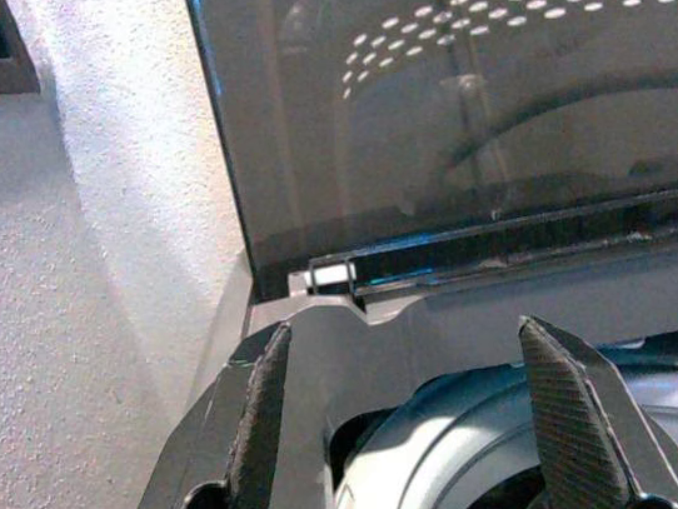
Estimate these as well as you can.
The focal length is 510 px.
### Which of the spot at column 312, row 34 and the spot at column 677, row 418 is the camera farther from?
the spot at column 677, row 418

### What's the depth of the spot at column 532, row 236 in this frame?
~34.4 cm

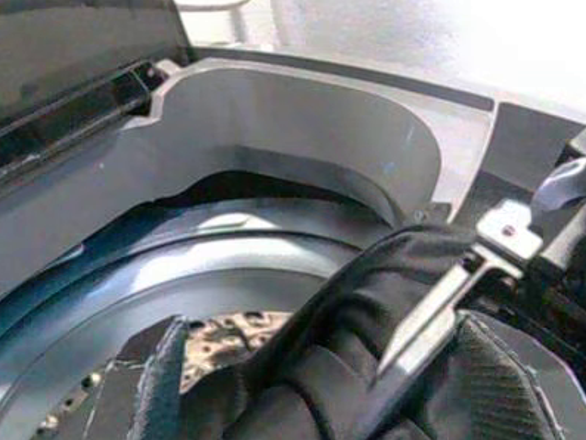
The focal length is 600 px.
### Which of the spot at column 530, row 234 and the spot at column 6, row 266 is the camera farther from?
the spot at column 6, row 266

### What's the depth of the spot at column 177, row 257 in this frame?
~54.5 cm

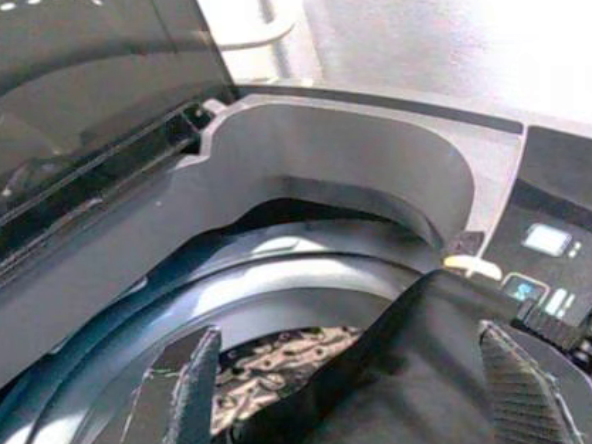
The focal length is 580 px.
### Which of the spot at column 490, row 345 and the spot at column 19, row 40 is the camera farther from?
the spot at column 19, row 40

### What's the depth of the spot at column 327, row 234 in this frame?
~54.7 cm

